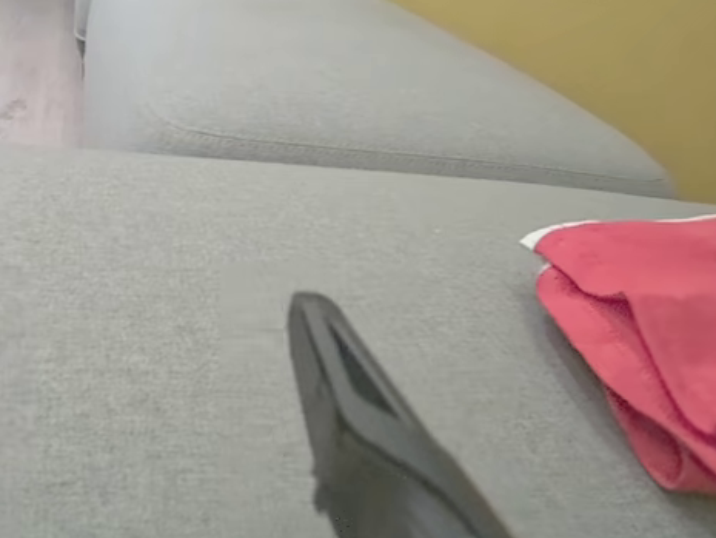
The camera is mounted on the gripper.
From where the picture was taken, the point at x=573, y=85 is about 42.6 inches away.
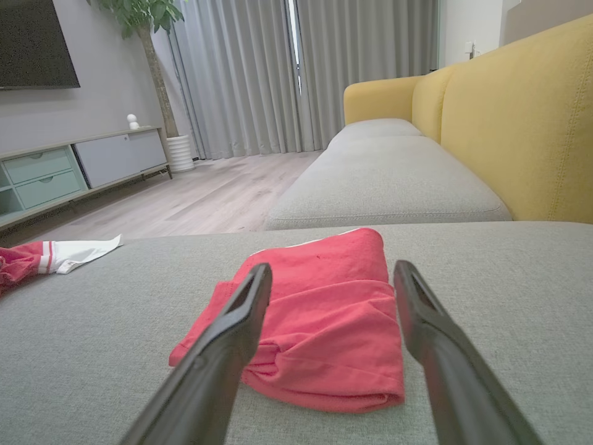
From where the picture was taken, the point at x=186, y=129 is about 157.3 inches away.
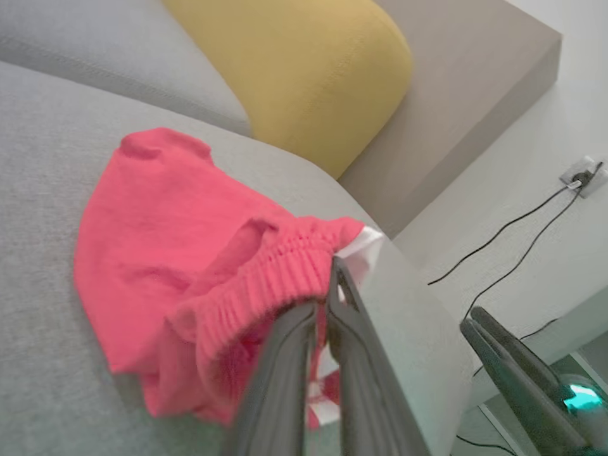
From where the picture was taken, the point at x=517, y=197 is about 34.5 inches away.
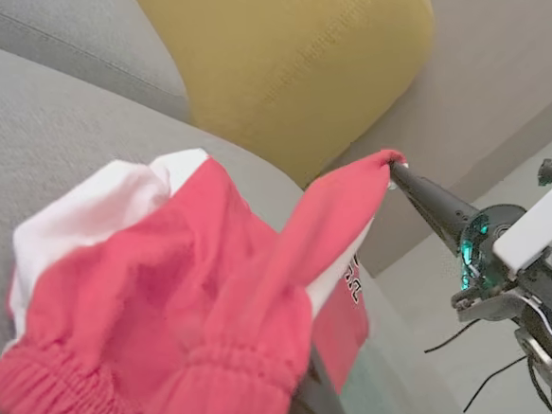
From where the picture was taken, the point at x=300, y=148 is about 32.7 inches away.
